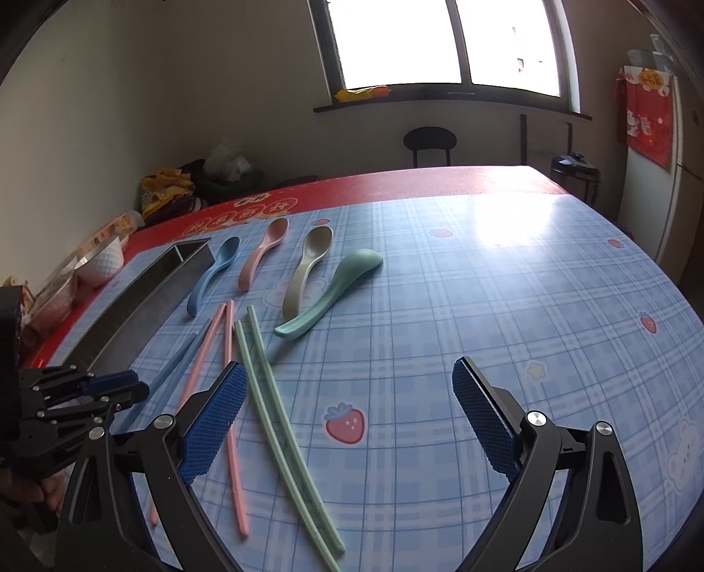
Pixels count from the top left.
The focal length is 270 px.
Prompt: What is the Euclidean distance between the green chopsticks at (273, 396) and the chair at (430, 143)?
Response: The distance is about 123.7 cm.

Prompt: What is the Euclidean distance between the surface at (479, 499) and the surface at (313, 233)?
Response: The distance is about 31.6 cm.

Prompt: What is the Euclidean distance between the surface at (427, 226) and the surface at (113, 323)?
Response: The distance is about 44.3 cm.

